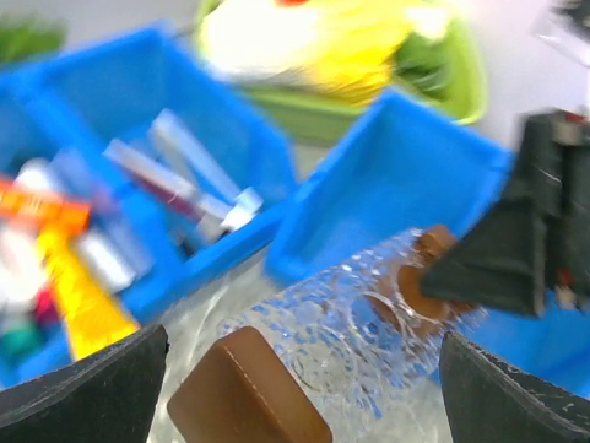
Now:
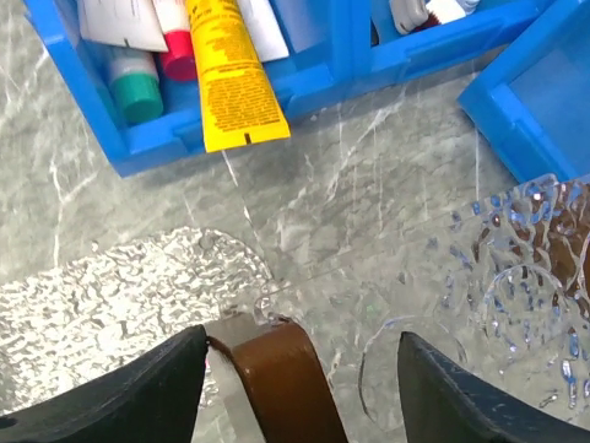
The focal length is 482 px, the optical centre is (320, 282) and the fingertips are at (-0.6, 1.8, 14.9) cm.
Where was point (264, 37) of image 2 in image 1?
[110, 278]
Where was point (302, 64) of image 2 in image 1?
[141, 286]
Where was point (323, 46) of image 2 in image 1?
[152, 270]
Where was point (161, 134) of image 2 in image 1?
[41, 364]
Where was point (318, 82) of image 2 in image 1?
[154, 293]
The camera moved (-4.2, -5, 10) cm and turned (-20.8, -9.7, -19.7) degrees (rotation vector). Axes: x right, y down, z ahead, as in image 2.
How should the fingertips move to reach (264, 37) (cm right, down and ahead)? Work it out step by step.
In image 1: (110, 278)
Lens distortion: small
With the camera's turn undone = (110, 278) rotated by (20.8, 9.7, 19.7) degrees = (230, 41)
Disparity in x = 230 − 264 = -34 px
Pixels from centre = 230 − 320 = -90 px
Depth = (focal length × move right − pixels from centre × move ahead) ÷ disparity = (482 × (-4.2) − (-90) × 10) ÷ (-34) = (-2024.4 − (-900)) ÷ (-34) = -1124.4 ÷ (-34) = 33.1 cm
Right of the camera ≈ -3.9 cm
Down from the camera ≈ -17.0 cm
From the fingertips = (right, down, depth) − fingertips = (-3.9, -17.0, 33.1) − (-0.6, 1.8, 14.9) = (-3.3, -18.8, 18.2) cm
Is that point where the fingertips would close? no
